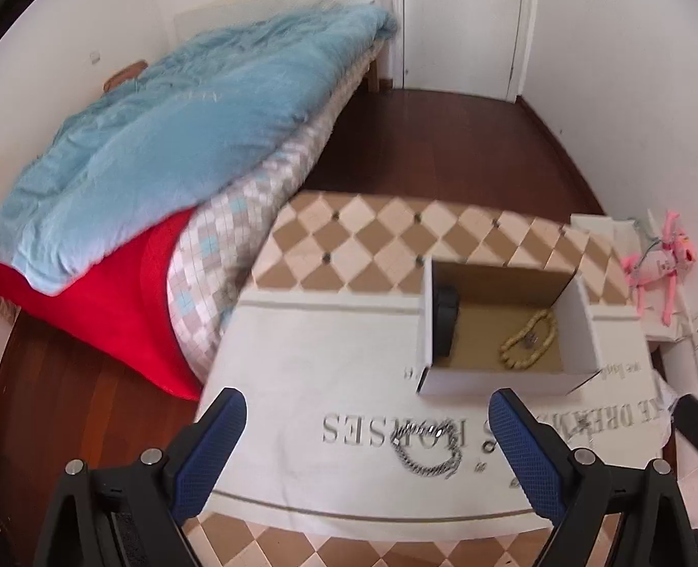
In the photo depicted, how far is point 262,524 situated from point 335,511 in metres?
0.076

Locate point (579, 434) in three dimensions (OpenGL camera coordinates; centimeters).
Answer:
(25.4, -16.5, -24.7)

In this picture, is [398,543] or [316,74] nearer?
[398,543]

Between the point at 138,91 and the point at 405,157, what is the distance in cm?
131.9

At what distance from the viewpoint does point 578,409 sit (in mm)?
264

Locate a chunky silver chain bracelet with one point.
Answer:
(427, 452)

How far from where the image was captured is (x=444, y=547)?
0.204 m

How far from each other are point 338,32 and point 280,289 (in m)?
0.998

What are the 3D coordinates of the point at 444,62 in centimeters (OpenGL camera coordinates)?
(65.9, 162.4, -178.7)

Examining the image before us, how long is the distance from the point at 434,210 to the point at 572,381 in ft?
1.043

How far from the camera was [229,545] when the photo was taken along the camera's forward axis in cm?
21.3

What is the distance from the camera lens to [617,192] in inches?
34.66

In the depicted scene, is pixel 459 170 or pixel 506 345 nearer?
pixel 506 345

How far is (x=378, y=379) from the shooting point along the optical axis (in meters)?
0.317

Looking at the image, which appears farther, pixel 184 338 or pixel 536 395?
pixel 184 338

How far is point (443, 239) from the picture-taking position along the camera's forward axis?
0.428 m

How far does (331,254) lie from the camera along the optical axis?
42.7 cm

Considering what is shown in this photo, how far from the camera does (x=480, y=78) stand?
181.9 centimetres
